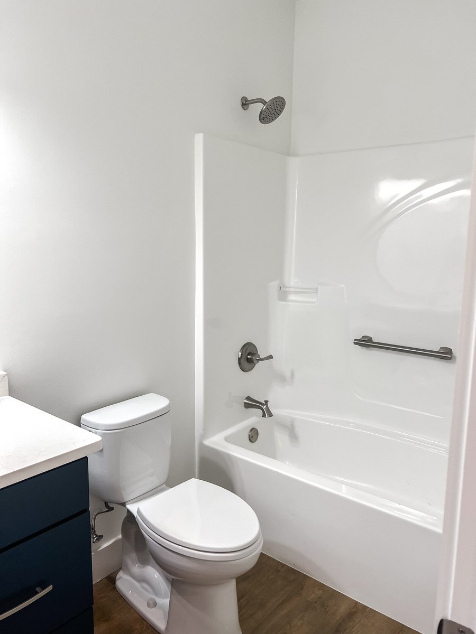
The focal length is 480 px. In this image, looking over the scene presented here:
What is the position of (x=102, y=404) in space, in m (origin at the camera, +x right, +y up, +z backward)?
(-0.53, -0.34, -1.86)

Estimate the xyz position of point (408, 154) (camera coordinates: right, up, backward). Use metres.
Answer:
(0.81, 0.77, -2.27)

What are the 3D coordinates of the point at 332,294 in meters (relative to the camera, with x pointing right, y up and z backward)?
(0.51, 0.12, -2.56)

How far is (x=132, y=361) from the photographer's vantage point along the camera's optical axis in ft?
6.44

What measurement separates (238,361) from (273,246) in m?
0.66

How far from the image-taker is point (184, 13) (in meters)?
1.97

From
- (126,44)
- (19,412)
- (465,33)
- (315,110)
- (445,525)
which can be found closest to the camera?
(445,525)

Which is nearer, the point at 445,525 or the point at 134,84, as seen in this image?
the point at 445,525

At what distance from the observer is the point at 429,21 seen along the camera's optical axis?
7.11 ft

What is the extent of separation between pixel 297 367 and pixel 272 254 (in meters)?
0.65

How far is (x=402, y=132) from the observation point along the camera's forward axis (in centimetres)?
231

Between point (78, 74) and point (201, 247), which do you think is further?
point (201, 247)

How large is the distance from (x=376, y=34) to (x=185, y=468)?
2.30 m

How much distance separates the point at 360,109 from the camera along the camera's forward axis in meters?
2.42

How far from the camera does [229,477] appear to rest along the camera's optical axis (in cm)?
218

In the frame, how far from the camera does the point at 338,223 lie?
2.53 m

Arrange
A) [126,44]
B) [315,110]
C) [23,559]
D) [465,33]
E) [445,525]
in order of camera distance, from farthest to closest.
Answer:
[315,110] > [465,33] > [126,44] > [23,559] > [445,525]

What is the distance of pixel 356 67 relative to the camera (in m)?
2.41

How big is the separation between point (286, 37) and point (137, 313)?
5.71 ft

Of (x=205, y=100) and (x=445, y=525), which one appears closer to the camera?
(x=445, y=525)

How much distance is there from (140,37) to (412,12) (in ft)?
4.22

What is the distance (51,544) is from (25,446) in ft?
0.79

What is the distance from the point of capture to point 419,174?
2246 mm
